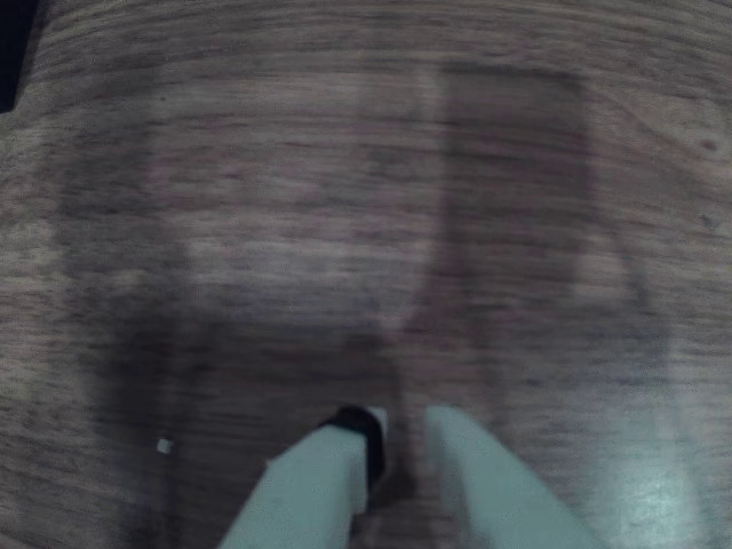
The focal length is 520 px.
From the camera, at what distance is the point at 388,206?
8.2 centimetres

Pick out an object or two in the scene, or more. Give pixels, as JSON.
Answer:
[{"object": "black box", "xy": [8, 57]}]

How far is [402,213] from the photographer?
0.267 ft
